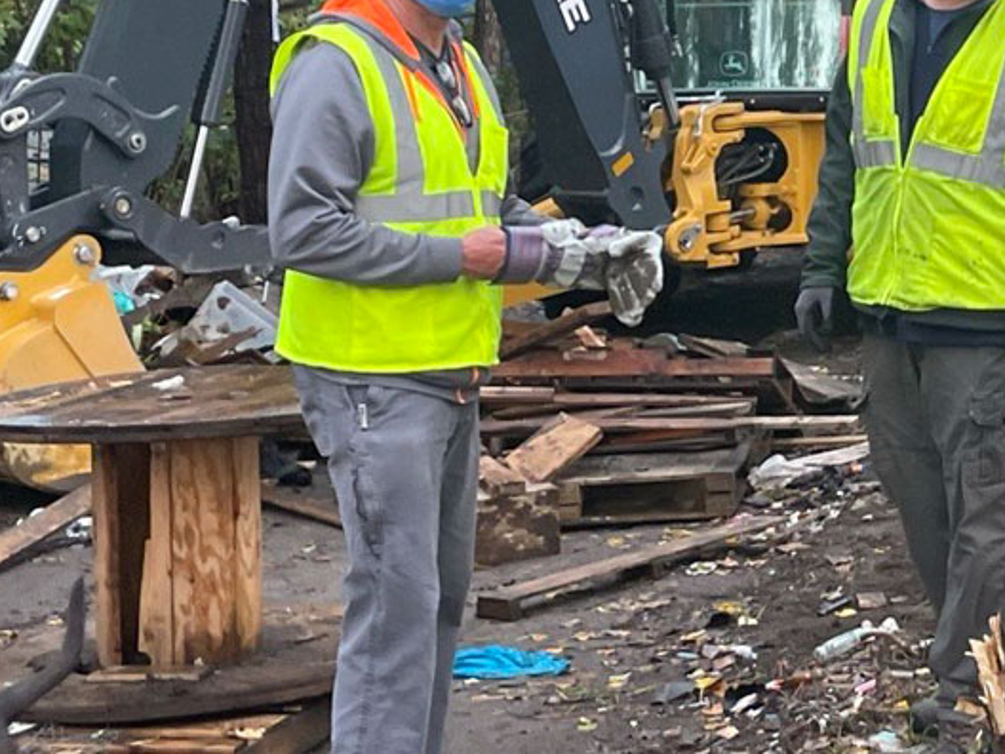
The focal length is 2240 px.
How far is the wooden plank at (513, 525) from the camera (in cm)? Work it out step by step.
Endpoints: (475, 527), (562, 527)
True size: about 31.2 cm
Size in pixels = 562 - 475 = 87 px
Depth = focal length * true size / size in pixels = 2240 * 31.2 / 87 = 803.3 cm
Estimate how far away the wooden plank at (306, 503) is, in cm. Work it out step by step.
Endpoints: (261, 494), (339, 516)
True size: about 31.5 cm
Size in pixels = sqrt((339 - 261)^2 + (516 - 494)^2) = 81 px
Depth = focal length * true size / size in pixels = 2240 * 31.5 / 81 = 871.1 cm
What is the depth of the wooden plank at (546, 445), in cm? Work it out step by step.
Endpoints: (516, 476), (593, 422)
True size: about 36.0 cm
Size in pixels = sqrt((593 - 516)^2 + (476 - 422)^2) = 94 px
Depth = focal length * true size / size in pixels = 2240 * 36.0 / 94 = 857.9 cm
